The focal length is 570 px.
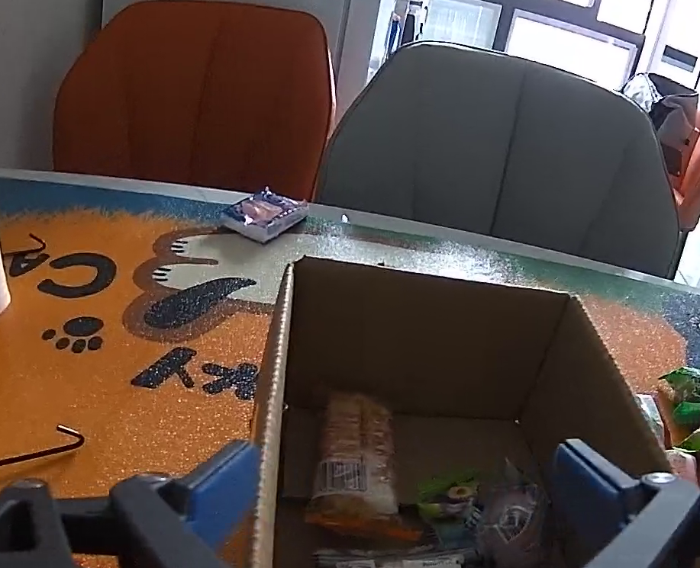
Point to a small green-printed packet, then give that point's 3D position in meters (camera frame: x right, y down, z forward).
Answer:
(450,490), at (0.047, 0.099, 0.258)

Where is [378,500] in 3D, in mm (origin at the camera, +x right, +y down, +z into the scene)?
(11, 95, 239)

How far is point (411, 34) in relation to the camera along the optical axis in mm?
1745

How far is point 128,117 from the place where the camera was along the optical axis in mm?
846

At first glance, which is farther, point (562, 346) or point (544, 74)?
point (544, 74)

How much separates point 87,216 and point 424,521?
41.9cm

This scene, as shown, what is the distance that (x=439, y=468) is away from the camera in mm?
298

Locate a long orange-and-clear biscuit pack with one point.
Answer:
(356, 452)

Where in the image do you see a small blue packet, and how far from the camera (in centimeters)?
[264,212], 51.4 centimeters

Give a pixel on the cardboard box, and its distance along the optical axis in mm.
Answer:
(415, 338), 304 mm

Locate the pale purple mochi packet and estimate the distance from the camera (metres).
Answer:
(514, 513), 0.231 metres

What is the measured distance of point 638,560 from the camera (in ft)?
0.211

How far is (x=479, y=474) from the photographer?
11.48 inches

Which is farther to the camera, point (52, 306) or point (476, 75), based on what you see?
point (476, 75)

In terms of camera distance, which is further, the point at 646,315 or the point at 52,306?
the point at 646,315

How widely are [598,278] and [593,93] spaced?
1.035 ft

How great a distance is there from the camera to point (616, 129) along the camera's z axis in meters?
0.691

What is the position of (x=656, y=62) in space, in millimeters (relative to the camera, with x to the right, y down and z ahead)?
(1660, -1264, 2673)

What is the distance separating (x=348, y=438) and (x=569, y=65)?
3.245m

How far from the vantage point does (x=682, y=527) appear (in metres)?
0.071

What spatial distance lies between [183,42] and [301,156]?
0.285 metres

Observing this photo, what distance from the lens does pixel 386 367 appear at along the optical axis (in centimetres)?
31.3
